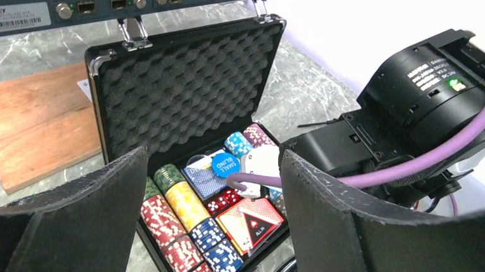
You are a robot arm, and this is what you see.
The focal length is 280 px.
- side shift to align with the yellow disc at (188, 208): left 4.9 cm
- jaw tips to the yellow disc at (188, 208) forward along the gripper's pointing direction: 7.0 cm
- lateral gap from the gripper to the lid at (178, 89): left 6.1 cm
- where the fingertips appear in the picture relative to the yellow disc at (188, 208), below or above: above
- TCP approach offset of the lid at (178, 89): 19.0 cm
